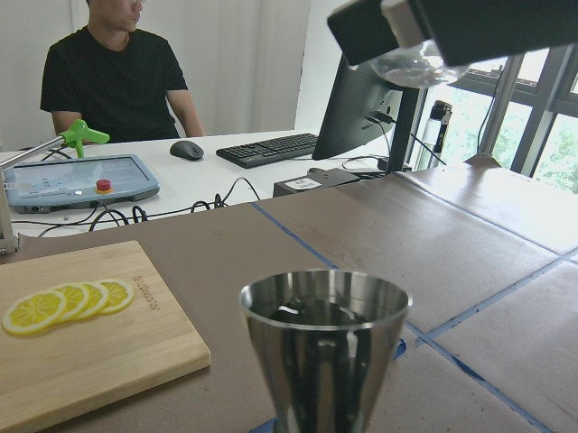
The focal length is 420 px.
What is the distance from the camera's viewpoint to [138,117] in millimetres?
1559

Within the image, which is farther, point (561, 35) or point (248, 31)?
point (248, 31)

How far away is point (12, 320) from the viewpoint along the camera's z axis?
16.16 inches

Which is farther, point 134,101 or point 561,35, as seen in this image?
point 134,101

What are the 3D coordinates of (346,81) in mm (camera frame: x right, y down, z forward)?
(117, -284, 866)

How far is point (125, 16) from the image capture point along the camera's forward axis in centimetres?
138.6

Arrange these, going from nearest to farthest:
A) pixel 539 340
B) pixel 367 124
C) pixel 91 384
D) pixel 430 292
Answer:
pixel 91 384, pixel 539 340, pixel 430 292, pixel 367 124

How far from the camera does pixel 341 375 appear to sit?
108mm

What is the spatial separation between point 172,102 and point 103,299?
4.261 ft

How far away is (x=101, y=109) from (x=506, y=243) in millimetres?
1348

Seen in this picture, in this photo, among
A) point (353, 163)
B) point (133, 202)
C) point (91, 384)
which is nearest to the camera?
point (91, 384)

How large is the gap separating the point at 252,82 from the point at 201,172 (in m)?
1.550

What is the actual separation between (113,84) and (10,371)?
132.4cm

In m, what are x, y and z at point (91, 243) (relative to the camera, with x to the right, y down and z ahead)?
(-0.276, 0.034, 0.585)

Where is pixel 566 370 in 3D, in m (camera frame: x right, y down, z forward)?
(0.318, 0.174, 0.479)

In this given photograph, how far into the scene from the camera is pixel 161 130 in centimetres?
163.0

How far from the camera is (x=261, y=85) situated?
8.176 feet

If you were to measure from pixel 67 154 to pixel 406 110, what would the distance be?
881 mm

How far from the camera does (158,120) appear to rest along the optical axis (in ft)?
5.292

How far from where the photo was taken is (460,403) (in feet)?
1.367

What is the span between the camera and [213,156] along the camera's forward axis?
50.07 inches

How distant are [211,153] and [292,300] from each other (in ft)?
3.893

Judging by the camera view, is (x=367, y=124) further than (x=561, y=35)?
Yes
